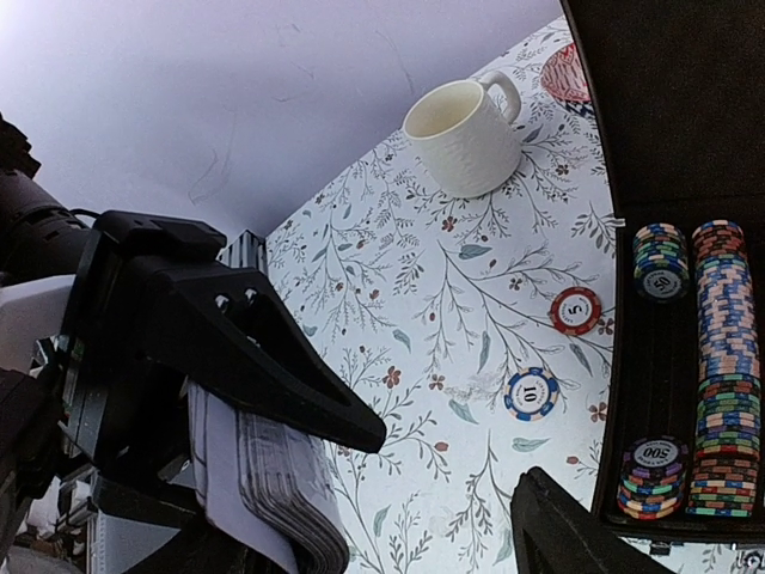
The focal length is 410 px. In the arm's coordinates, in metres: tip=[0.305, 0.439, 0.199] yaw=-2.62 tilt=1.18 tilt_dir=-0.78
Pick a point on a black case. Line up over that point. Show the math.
Black case: at (673, 68)
Going straight down, the gripper lands at: (550, 516)
Offset right in the image ≈ 0.181 m
Offset up in the image ≈ 0.212 m
Image right, in the arm's axes = (cos(yaw), sin(yaw)) = (cos(-2.62), sin(-2.62)) = (-0.867, -0.498)
Image up, in the arm's axes = (-sin(yaw), cos(yaw)) = (0.498, -0.867)
Move = offset right × image right + offset up × image up = 0.181 × (-0.867, -0.498) + 0.212 × (0.498, -0.867) = (-0.051, -0.274) m
Goal = tip + move = (0.305, 0.439) + (-0.051, -0.274) = (0.254, 0.165) m
Length of the move = √((-0.051)² + (-0.274)²) = 0.279 m
Already lined up (within 0.02 m)? 0.279 ≥ 0.02, so no
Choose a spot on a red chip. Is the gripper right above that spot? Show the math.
Red chip: at (575, 311)
Going straight down, the gripper lands at: (550, 516)
Offset right in the image ≈ 0.048 m
Offset up in the image ≈ 0.140 m
Image right, in the arm's axes = (cos(yaw), sin(yaw)) = (cos(-2.62), sin(-2.62)) = (-0.867, -0.498)
Image up, in the arm's axes = (-sin(yaw), cos(yaw)) = (0.498, -0.867)
Move = offset right × image right + offset up × image up = 0.048 × (-0.867, -0.498) + 0.140 × (0.498, -0.867) = (0.028, -0.145) m
Goal = tip + move = (0.305, 0.439) + (0.028, -0.145) = (0.333, 0.294) m
Length of the move = √(0.028² + (-0.145)²) = 0.148 m
Lined up (within 0.02 m)? 0.148 ≥ 0.02, so no
